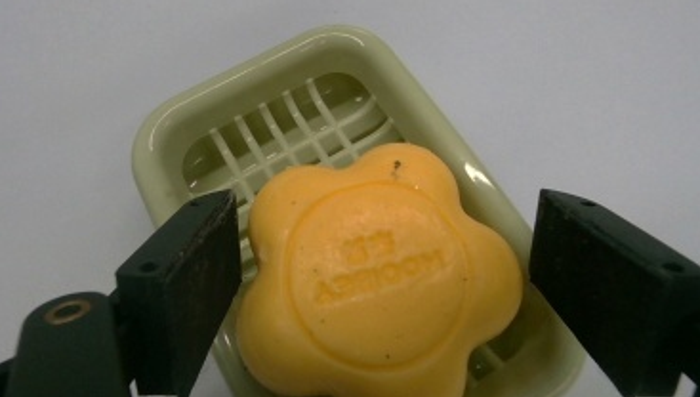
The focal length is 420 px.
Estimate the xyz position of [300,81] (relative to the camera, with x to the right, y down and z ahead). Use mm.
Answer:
(-16, -38, 132)

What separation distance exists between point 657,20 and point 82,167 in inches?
9.10

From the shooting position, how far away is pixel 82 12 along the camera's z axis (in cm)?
16.7

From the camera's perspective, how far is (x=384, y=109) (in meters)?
0.129

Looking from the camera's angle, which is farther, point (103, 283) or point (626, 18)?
point (626, 18)

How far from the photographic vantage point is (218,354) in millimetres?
99

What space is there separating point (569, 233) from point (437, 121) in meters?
0.050

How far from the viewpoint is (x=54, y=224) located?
139mm

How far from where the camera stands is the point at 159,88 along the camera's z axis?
0.156 meters

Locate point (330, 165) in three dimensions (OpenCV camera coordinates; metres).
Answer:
(-0.006, -0.010, 0.129)

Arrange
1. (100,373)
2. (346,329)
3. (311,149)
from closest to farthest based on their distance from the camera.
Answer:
(100,373) < (346,329) < (311,149)

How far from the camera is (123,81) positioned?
0.157m

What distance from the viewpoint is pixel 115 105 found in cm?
15.4

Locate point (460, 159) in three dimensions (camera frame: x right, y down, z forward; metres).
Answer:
(0.030, -0.011, 0.114)

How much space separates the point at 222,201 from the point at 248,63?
0.181 ft

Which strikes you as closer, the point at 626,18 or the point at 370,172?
the point at 370,172

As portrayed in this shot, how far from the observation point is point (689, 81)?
0.526 feet

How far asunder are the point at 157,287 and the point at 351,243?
0.038 meters

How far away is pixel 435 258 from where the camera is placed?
8.6 centimetres

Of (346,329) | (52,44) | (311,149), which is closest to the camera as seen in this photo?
(346,329)

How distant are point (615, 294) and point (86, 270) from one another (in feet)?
0.480

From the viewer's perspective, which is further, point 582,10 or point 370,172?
point 582,10

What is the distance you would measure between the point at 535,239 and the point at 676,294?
2.9 cm
